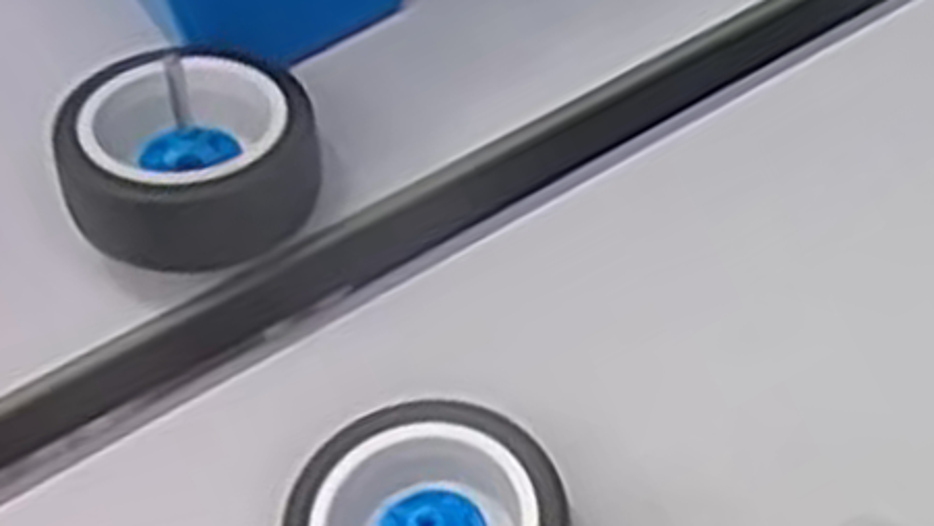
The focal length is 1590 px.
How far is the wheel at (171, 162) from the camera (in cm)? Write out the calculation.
Edges: (53, 162), (323, 162)
Physical size ≈ 6.5 cm
Size in the image = 323 − 53 = 270 px
Distance from the camera = focal length × physical size ÷ size in the image = 1590 × 6.5 ÷ 270 = 38.3 cm
